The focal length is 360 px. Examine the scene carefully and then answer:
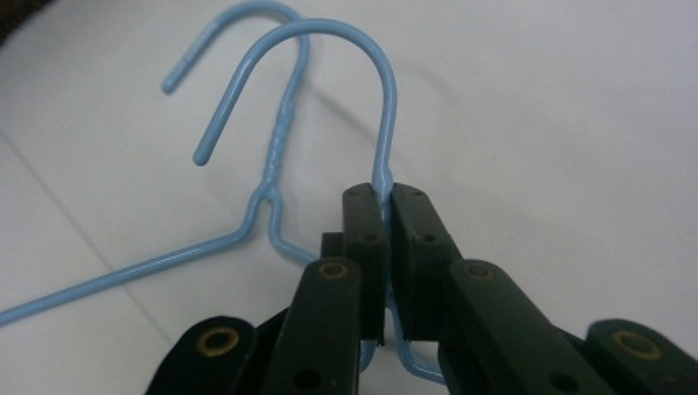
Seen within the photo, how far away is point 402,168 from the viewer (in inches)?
5.37

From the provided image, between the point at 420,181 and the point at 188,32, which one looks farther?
the point at 188,32

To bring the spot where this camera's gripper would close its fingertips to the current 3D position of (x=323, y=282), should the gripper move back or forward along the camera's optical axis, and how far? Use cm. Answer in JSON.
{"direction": "back", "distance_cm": 4.5}

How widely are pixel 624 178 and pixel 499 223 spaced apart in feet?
0.160

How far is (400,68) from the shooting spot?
5.70 inches

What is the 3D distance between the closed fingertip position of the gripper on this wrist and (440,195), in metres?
0.033

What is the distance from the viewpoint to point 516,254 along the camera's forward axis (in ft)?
0.415

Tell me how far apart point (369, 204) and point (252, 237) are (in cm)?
5.9

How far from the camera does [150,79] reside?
0.498 ft

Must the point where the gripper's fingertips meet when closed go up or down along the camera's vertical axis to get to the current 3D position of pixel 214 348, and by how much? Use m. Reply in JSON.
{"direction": "down", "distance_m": 0.016}

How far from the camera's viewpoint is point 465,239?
0.129 meters

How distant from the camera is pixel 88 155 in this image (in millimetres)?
146

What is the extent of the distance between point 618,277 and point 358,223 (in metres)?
0.101

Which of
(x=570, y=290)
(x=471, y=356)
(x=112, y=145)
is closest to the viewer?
(x=471, y=356)

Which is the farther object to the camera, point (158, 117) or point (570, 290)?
point (158, 117)

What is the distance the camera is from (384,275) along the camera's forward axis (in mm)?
77

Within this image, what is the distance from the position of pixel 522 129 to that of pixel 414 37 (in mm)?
57

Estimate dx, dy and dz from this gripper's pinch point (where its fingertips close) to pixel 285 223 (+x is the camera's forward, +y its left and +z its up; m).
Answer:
(0.022, 0.032, -0.003)

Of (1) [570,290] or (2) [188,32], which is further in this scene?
(2) [188,32]

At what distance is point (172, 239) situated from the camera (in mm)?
136

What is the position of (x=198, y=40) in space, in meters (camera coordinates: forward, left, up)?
(0.152, 0.064, 0.067)

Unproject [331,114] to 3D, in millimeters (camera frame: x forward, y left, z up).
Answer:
(143, 7, 33)

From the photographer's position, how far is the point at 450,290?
69mm

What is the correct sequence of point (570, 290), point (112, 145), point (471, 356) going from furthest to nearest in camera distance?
point (112, 145), point (570, 290), point (471, 356)

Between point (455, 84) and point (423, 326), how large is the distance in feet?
0.330

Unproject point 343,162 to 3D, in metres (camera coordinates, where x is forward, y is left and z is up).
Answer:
(0.138, 0.002, 0.013)

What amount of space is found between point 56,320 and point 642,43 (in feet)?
0.817
